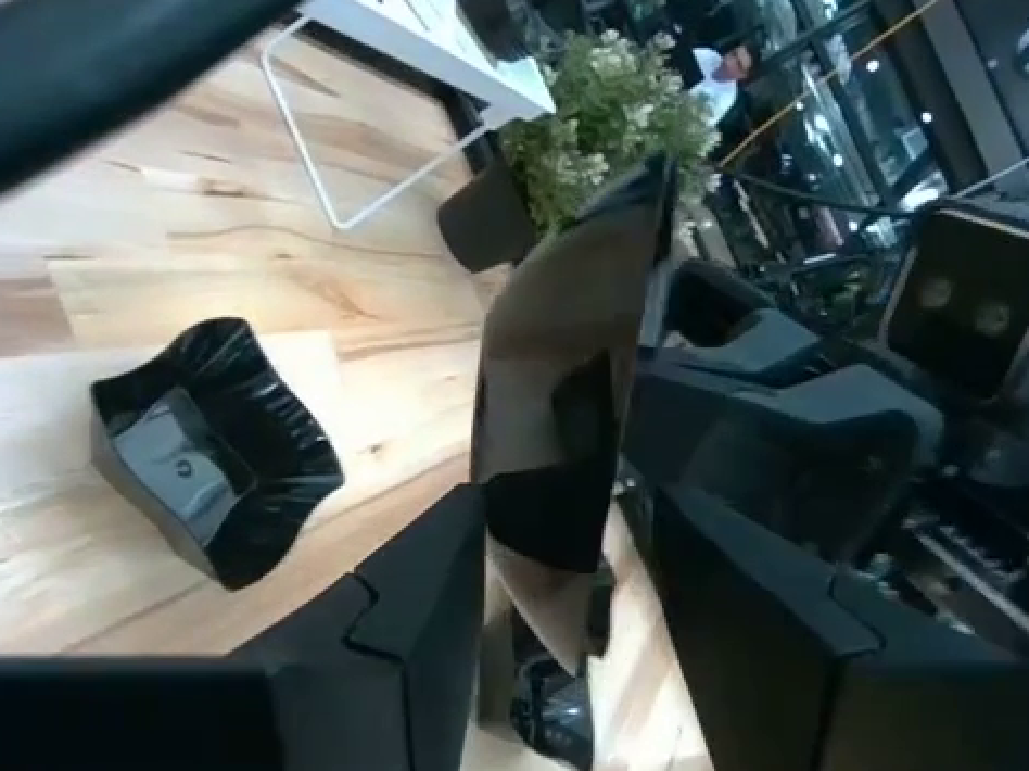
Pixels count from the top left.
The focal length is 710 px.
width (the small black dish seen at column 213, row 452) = 7.8 centimetres
